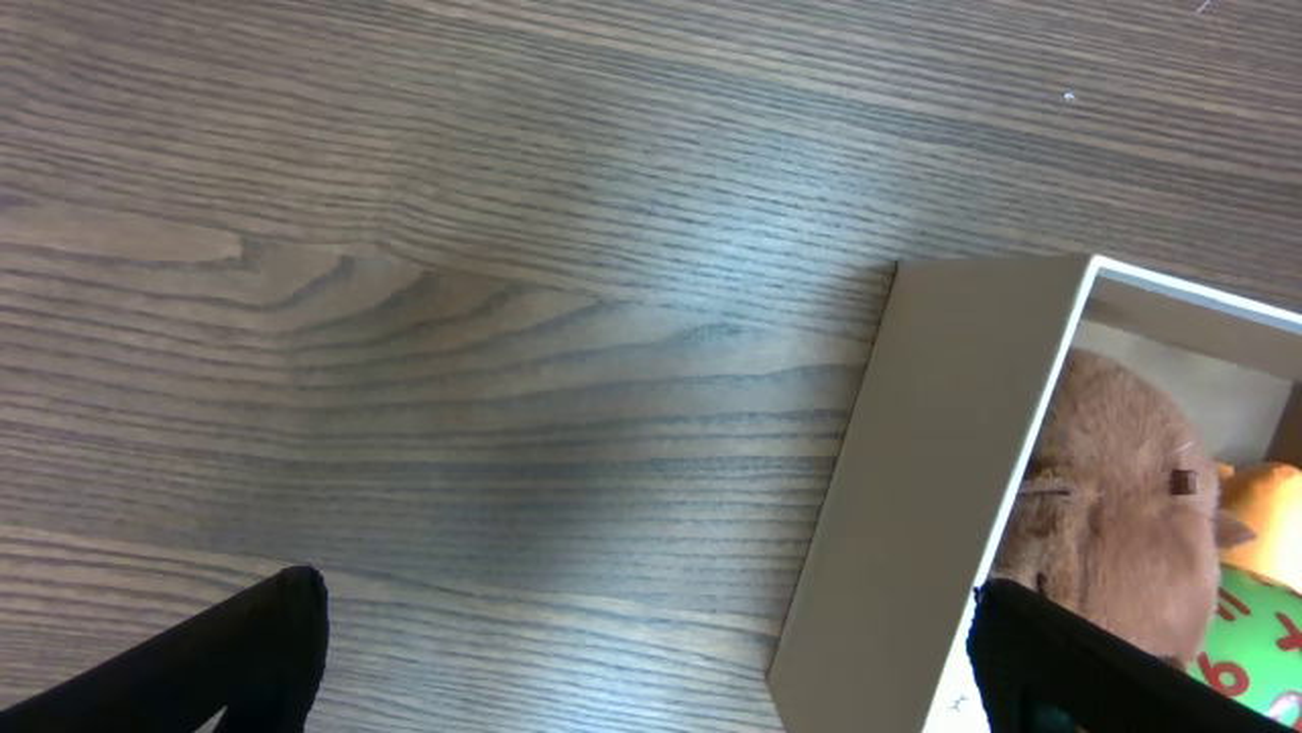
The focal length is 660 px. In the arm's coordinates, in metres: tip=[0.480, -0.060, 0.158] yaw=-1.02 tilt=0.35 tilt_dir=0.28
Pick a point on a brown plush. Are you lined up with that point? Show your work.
Brown plush: at (1119, 526)
Going straight down, the gripper lands at: (611, 403)
Offset right in the image ≈ 0.127 m
Offset up in the image ≈ -0.015 m
Image right, in the arm's axes = (cos(yaw), sin(yaw)) = (cos(-1.02), sin(-1.02)) = (0.523, -0.852)
Image up, in the arm's axes = (-sin(yaw), cos(yaw)) = (0.852, 0.523)
Move = offset right × image right + offset up × image up = 0.127 × (0.523, -0.852) + (-0.015) × (0.852, 0.523) = (0.054, -0.116) m
New position = tip + move = (0.480, -0.060) + (0.054, -0.116) = (0.534, -0.176) m
Distance to move = √(0.054² + (-0.116)²) = 0.128 m
Lined up (within 0.02 m)? 0.128 ≥ 0.02, so no
